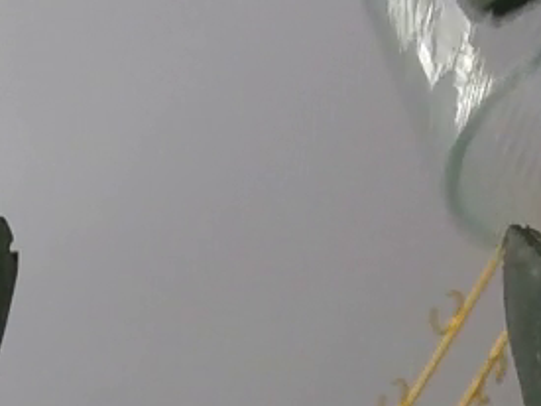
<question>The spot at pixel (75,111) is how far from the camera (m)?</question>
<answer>In this image, the depth of the spot at pixel (75,111) is roughly 0.724 meters.</answer>
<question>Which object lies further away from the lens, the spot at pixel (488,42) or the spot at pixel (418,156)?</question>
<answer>Comparing how far the spot at pixel (488,42) and the spot at pixel (418,156) are from the camera, the farther is the spot at pixel (418,156).</answer>
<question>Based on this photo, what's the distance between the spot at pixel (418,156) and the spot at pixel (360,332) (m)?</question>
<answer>Measured point to point, the spot at pixel (418,156) and the spot at pixel (360,332) are 0.159 meters apart.</answer>
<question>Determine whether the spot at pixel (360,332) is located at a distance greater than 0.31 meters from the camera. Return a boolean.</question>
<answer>true</answer>
